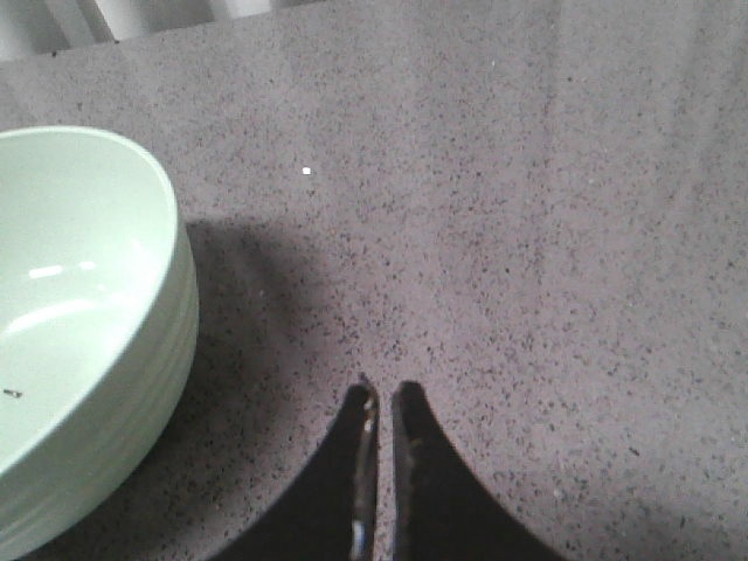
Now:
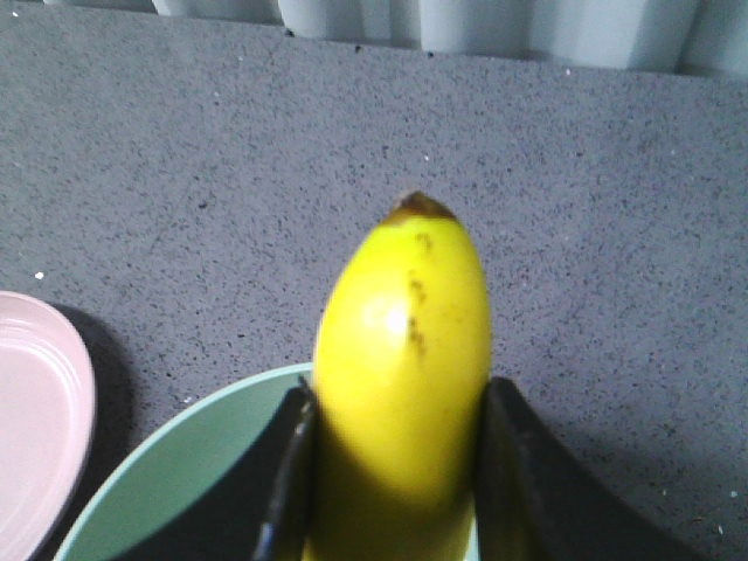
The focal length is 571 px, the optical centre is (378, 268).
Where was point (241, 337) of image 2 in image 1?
out of view
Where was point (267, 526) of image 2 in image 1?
on the gripper
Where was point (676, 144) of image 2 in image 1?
[308, 42]
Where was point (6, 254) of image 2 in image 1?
out of view
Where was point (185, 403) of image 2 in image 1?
out of view
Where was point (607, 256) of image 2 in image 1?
[260, 114]
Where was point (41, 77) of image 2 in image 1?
out of view
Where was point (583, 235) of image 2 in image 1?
[242, 108]
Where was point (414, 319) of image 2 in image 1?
out of view
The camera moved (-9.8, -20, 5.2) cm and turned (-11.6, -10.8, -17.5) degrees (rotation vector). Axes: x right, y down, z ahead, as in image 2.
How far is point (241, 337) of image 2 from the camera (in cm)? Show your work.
Same point in image 1: out of view, so can't triangulate
Depth by eye: about 34.9 cm
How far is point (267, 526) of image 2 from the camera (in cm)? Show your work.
Same point in image 1: it moves with the camera, so can't triangulate
Depth by eye: about 6.8 cm
